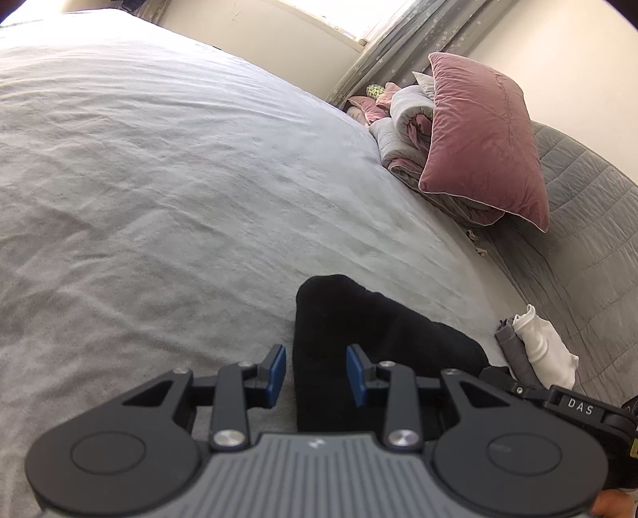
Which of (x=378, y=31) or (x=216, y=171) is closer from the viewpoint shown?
(x=216, y=171)

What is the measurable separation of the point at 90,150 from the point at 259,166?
0.22 m

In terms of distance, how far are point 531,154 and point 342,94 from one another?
167.8 centimetres

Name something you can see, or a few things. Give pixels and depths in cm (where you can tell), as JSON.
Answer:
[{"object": "folded white garment", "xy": [546, 350], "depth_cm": 38.8}, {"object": "black garment", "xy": [359, 326]}, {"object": "grey-sheeted bed", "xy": [160, 179], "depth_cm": 23.8}, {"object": "pink pillow", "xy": [482, 135], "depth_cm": 64.7}]

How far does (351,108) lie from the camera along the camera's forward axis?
1.93 m

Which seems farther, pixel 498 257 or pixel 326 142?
pixel 498 257

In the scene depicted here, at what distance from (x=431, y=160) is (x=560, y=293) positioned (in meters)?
0.56

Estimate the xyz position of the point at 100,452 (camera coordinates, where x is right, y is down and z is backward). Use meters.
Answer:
(-0.049, 0.039, -0.045)

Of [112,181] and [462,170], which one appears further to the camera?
[462,170]

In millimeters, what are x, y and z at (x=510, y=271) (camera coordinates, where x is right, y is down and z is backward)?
(653, -31, -848)

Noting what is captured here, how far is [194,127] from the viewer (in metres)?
0.34

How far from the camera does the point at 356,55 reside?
181.7 cm

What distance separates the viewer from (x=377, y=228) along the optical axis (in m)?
0.46

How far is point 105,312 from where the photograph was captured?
0.14m

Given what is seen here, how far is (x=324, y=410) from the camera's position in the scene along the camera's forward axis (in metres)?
0.16

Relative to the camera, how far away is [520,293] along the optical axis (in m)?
0.77

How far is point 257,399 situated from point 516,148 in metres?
0.89

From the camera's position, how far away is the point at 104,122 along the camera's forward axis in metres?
0.24
